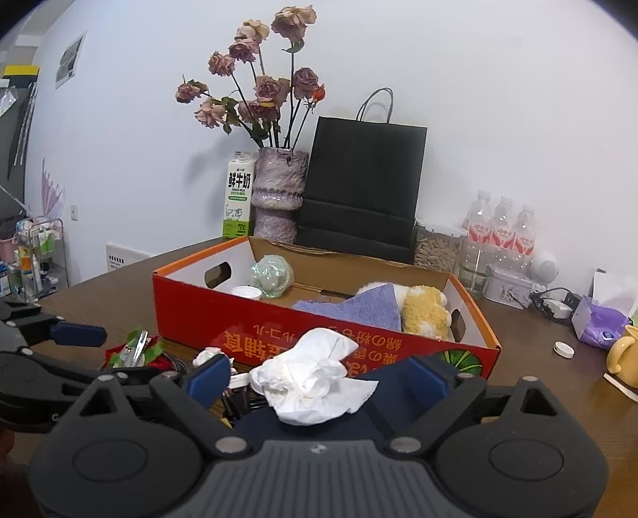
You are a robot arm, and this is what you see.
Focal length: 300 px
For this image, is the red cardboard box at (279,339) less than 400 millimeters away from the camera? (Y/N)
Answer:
Y
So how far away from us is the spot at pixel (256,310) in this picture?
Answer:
In camera coordinates, the spot at pixel (256,310) has a depth of 0.244 meters.
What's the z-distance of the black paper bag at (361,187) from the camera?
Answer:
The distance between the lens and the black paper bag at (361,187) is 0.617 meters.
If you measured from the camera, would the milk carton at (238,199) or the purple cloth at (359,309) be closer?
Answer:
In this photo, of the milk carton at (238,199) and the purple cloth at (359,309), the one closer to the camera is the purple cloth.
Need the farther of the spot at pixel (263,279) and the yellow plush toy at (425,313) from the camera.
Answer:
Of the pair the spot at pixel (263,279) and the yellow plush toy at (425,313), the one farther out is the spot at pixel (263,279).
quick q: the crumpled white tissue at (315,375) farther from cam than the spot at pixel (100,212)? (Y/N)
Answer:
N
